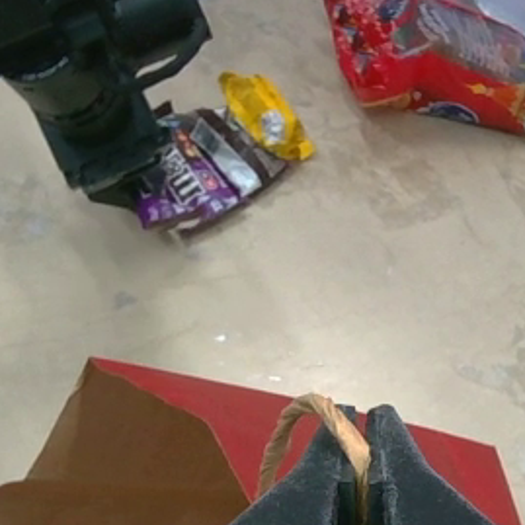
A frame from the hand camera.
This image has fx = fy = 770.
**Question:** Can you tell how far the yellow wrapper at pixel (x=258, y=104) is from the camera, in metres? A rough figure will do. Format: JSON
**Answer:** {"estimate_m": 0.69}

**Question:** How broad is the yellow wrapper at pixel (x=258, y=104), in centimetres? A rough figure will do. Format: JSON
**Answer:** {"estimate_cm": 4}

